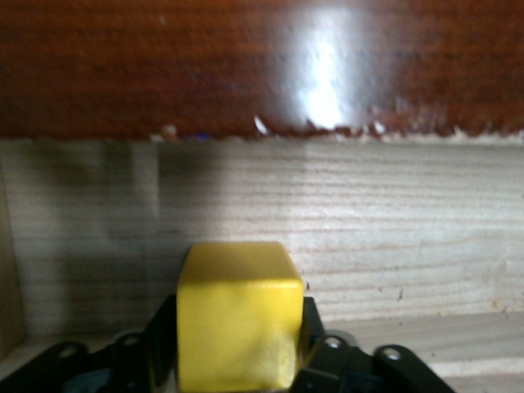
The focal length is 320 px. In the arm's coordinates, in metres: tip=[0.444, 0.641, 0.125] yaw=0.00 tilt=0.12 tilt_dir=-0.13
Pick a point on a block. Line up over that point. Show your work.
Block: at (237, 314)
Where the gripper would land: (243, 313)
Error right in the picture ≈ -0.004 m
Error up in the picture ≈ 0.021 m
Picture right, in the arm's axes = (cos(yaw), sin(yaw)) = (cos(0.00), sin(0.00)) = (1.000, 0.000)
Picture up, in the arm's axes = (-sin(yaw), cos(yaw)) = (0.000, 1.000)
Move = error right × picture right + error up × picture up = -0.004 × (1.000, 0.000) + 0.021 × (0.000, 1.000) = (-0.004, 0.021) m
Target = tip + move = (0.444, 0.641) + (-0.004, 0.021) = (0.440, 0.662) m
Length of the move = √((-0.004)² + 0.021²) = 0.021 m
Lined up before moving (within 0.02 m)? 0.021 ≥ 0.02, so no
